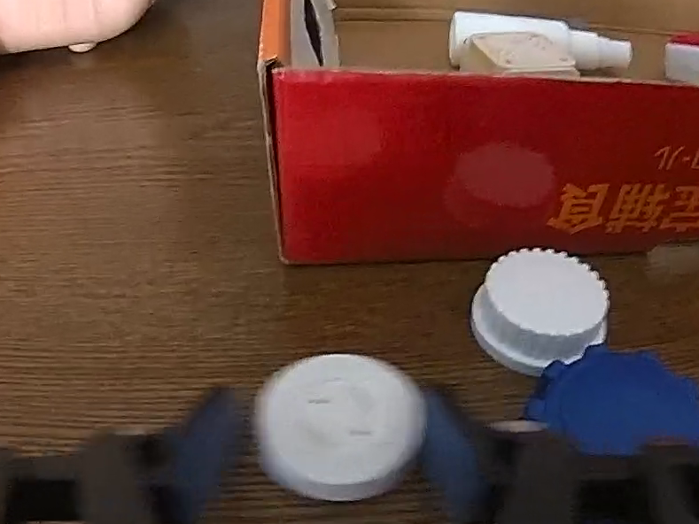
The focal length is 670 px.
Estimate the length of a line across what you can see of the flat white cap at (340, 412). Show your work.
True size ≈ 3.5 cm
Edges: (340, 354), (340, 502)
Apparent size = 502 − 354 = 148 px
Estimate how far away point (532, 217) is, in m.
0.203
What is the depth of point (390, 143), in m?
0.182
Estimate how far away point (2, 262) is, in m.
0.218
